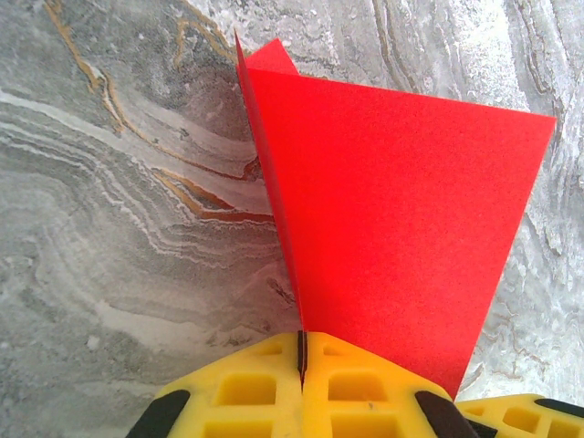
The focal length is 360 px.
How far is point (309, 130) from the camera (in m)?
0.089
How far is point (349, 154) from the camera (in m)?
0.091
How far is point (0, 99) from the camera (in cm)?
6.4
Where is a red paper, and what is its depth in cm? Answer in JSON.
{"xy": [398, 189], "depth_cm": 9.5}
